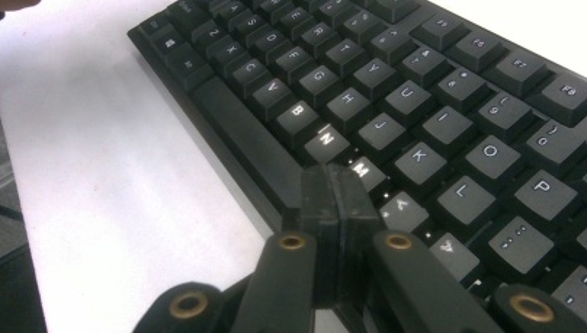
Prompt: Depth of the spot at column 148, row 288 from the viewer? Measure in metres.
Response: Roughly 0.125 m from the viewpoint.

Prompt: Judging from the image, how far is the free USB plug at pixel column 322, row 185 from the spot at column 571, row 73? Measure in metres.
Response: There isn't a free USB plug in this view.

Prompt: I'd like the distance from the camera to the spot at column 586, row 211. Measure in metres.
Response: Its depth is about 0.093 m.

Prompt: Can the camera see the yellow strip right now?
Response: No.

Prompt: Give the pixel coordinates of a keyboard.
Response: column 398, row 89

